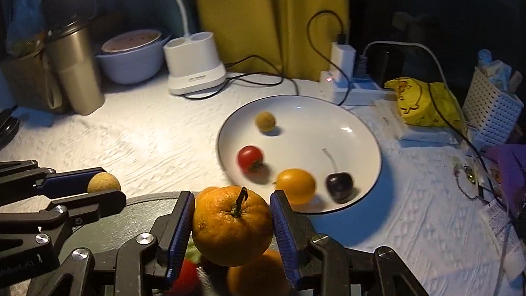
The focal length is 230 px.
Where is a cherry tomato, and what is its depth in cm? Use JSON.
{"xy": [250, 157], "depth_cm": 21.5}
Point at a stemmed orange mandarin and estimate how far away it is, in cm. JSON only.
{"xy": [231, 225], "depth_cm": 9.6}
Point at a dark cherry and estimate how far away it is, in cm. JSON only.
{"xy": [338, 184], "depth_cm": 18.5}
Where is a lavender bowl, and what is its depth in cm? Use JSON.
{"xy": [131, 60], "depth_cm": 34.1}
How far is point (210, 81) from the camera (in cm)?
35.7
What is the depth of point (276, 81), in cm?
38.8
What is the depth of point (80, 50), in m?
0.270
